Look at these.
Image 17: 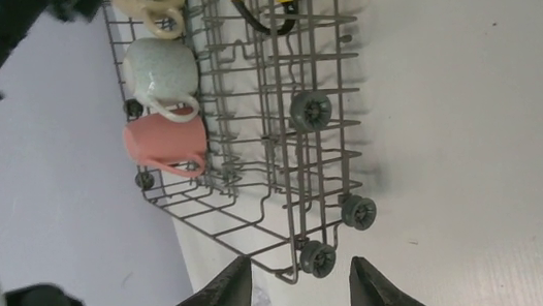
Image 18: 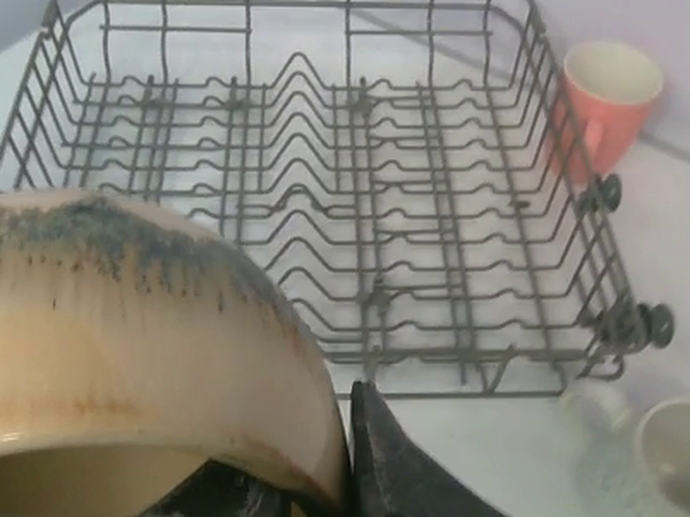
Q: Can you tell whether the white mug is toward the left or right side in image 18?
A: right
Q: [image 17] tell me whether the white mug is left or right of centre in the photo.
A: left
